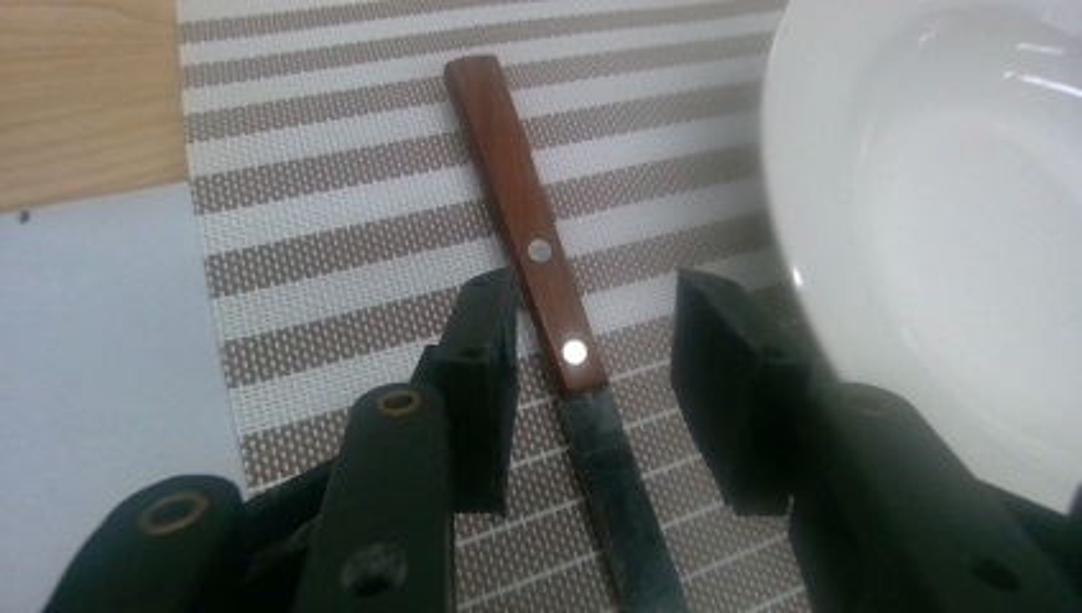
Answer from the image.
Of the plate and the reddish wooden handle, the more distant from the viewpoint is the plate.
